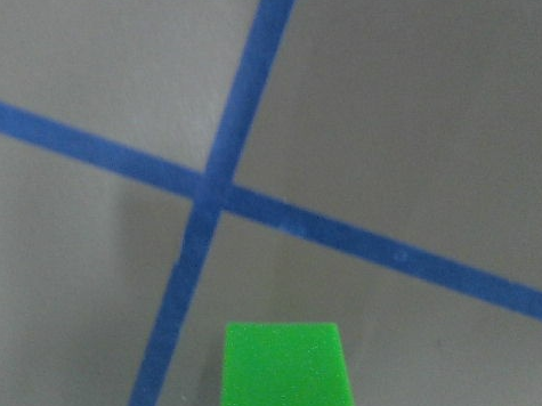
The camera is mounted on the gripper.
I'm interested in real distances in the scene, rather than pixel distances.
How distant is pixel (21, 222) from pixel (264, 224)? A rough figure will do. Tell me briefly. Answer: Best guess: 3 in.
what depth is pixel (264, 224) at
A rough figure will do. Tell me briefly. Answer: Looks like 7 in.
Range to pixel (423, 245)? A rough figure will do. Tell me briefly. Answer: Somewhere near 7 in.
